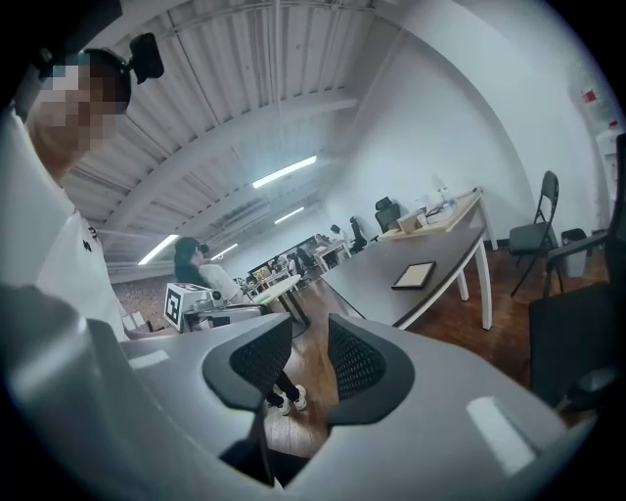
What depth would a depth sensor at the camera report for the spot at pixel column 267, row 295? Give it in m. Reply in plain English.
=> 1.85 m from the camera.
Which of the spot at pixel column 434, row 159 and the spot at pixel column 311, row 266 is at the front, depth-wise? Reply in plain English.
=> The spot at pixel column 434, row 159 is closest.
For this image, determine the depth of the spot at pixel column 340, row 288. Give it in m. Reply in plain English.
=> 0.89 m from the camera.
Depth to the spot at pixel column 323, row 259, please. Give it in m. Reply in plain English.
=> Around 3.39 m.
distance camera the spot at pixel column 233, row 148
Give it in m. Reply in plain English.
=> It's roughly 1.62 m from the lens.
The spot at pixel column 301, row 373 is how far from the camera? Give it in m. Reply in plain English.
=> 1.09 m from the camera.
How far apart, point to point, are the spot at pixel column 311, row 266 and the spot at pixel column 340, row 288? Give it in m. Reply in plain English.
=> About 3.47 m apart.
